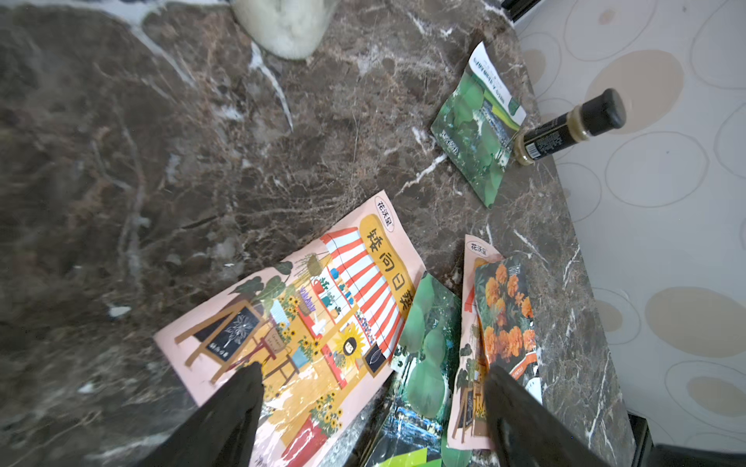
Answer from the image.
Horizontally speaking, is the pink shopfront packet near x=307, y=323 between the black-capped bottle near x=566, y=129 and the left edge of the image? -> yes
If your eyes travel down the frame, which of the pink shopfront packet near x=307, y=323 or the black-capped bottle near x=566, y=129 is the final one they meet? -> the pink shopfront packet
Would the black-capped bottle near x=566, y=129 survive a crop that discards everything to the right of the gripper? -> no
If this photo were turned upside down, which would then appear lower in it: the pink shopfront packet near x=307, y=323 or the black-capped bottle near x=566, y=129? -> the black-capped bottle
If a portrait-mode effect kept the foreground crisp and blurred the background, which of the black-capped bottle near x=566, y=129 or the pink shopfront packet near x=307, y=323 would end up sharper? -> the pink shopfront packet
